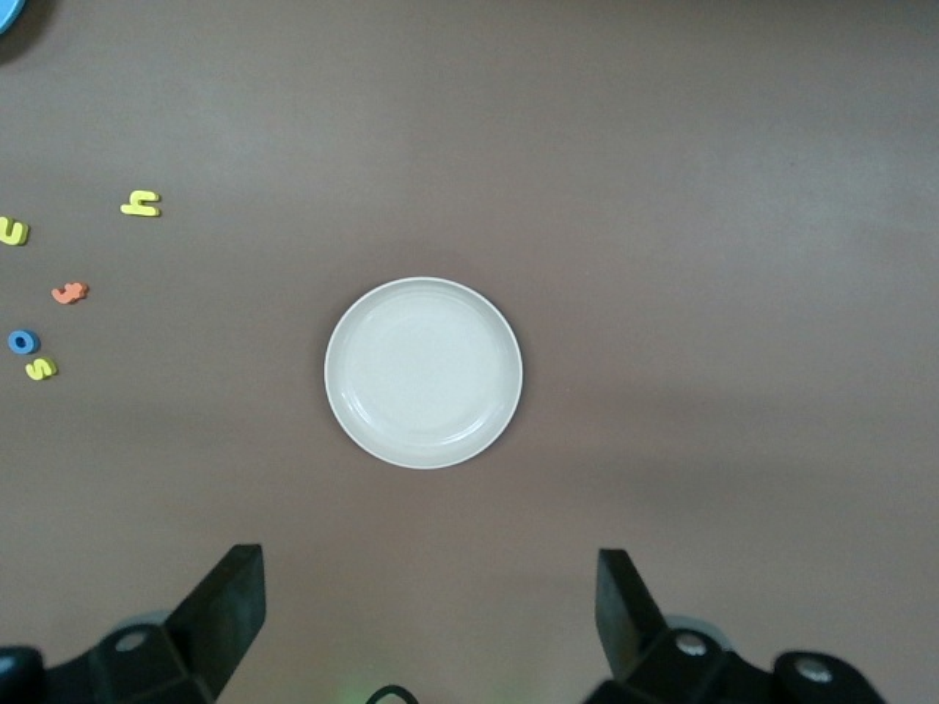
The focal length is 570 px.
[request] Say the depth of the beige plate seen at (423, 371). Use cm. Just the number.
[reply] 59.1
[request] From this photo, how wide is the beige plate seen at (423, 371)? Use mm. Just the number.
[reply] 200
